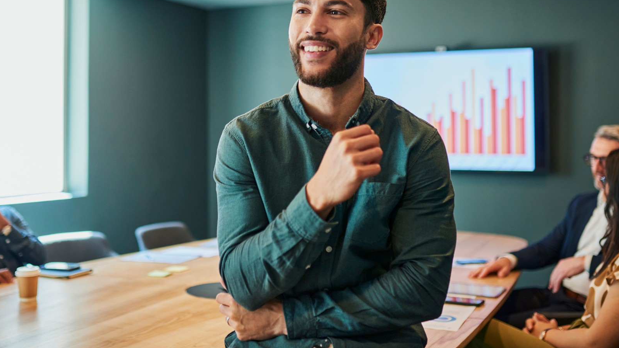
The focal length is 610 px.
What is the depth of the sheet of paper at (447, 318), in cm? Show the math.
Edge pixels: (422, 324), (475, 306)
Physical size ~ 18.6 cm
Size in the image = sqrt((475 - 422)**2 + (324 - 306)**2) = 56 px
Depth = focal length * physical size / size in the image = 610 * 18.6 / 56 = 202.6 cm
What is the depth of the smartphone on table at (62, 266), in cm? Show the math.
Edge pixels: (42, 265), (80, 267)
Physical size ~ 17.4 cm
Size in the image = sqrt((80 - 42)**2 + (267 - 265)**2) = 38 px
Depth = focal length * physical size / size in the image = 610 * 17.4 / 38 = 279.3 cm
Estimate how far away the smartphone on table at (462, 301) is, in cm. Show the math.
Edge pixels: (445, 299), (484, 303)
Physical size ~ 14.4 cm
Size in the image = sqrt((484 - 445)**2 + (303 - 299)**2) = 39 px
Depth = focal length * physical size / size in the image = 610 * 14.4 / 39 = 225.2 cm
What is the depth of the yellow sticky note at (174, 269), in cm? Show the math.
Edge pixels: (164, 269), (187, 267)
Physical size ~ 11.2 cm
Size in the image = sqrt((187 - 164)**2 + (269 - 267)**2) = 23 px
Depth = focal length * physical size / size in the image = 610 * 11.2 / 23 = 297.0 cm
